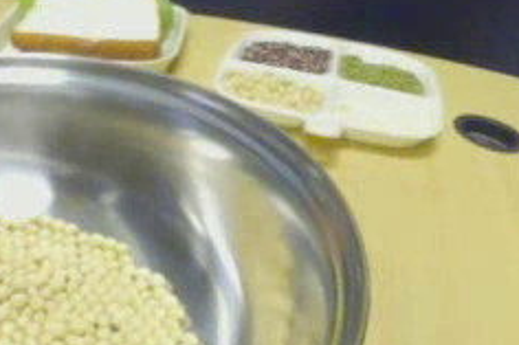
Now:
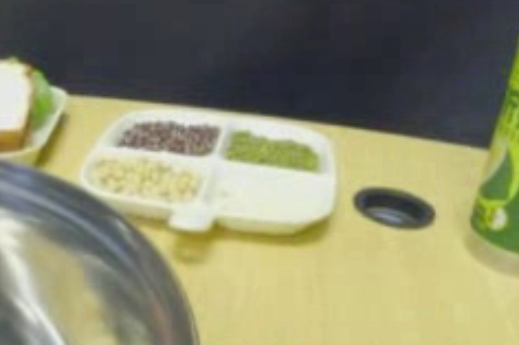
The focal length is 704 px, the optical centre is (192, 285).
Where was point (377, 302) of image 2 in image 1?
[479, 214]
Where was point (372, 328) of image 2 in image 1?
[476, 238]
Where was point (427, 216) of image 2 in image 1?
out of view
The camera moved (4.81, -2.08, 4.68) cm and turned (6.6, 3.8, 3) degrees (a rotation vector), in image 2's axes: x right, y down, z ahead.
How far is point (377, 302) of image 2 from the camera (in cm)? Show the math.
In image 1: (479, 214)
Lens distortion: too large to triangulate
Estimated depth ≈ 36.1 cm
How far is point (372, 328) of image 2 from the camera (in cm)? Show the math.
In image 1: (476, 238)
Lens distortion: too large to triangulate
Estimated depth ≈ 34.2 cm
